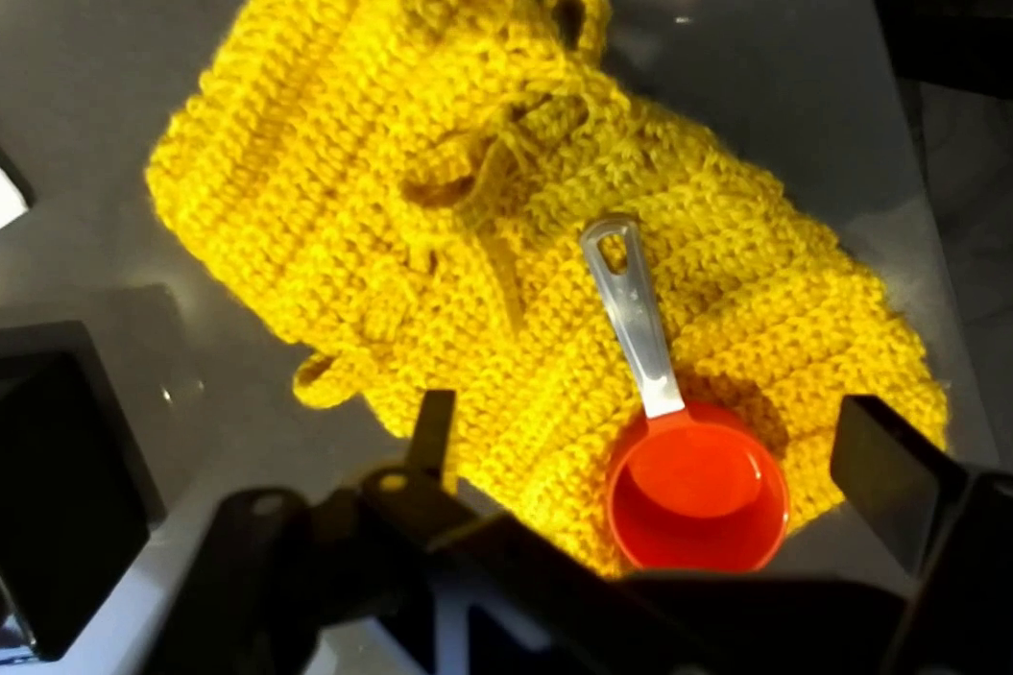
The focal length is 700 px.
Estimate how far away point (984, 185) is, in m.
1.040
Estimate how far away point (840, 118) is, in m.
0.241
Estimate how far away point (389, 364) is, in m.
0.263
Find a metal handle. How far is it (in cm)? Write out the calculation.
Location: (628, 296)
Edges: (604, 218), (656, 416)
Size in the image = √((656 - 604)² + (416 - 218)²) = 205 px
Real size ≈ 7.1 cm
Depth = focal length × real size / size in the image = 700 × 7.1 / 205 = 24.2 cm
